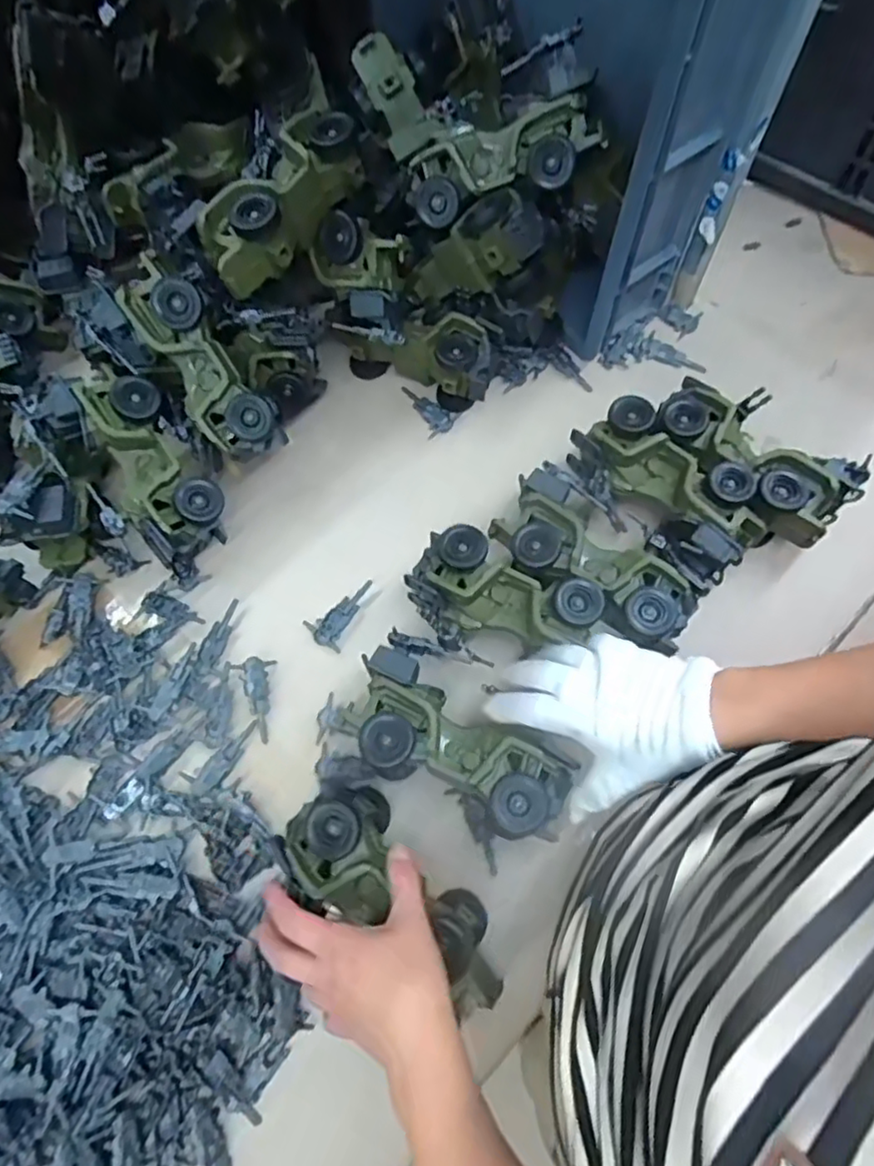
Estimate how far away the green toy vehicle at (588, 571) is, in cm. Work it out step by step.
Endpoints: (489, 527), (698, 607)
Real span ≈ 21.1 cm
Span in the image = √((698 − 489)² + (607 − 527)²) = 224 px
Focal length ≈ 630 px
Distance = focal length × real span / span in the image = 630 × 21.1 / 224 = 59.3 cm
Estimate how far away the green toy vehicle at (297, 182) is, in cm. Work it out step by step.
Endpoints: (312, 55), (240, 300)
Real span ≈ 23.0 cm
Span in the image = √((312 − 240)² + (300 − 55)²) = 255 px
Distance = focal length × real span / span in the image = 630 × 23.0 / 255 = 56.8 cm
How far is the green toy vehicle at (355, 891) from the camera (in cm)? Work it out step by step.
Endpoints: (302, 806), (489, 1008)
Real span ≈ 21.2 cm
Span in the image = √((489 − 302)² + (1008 − 806)²) = 275 px
Distance = focal length × real span / span in the image = 630 × 21.2 / 275 = 48.6 cm
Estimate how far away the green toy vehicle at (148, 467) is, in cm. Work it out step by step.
Endpoints: (75, 382), (199, 553)
Real span ≈ 20.3 cm
Span in the image = √((199 − 75)² + (553 − 382)²) = 211 px
Distance = focal length × real span / span in the image = 630 × 20.3 / 211 = 60.6 cm
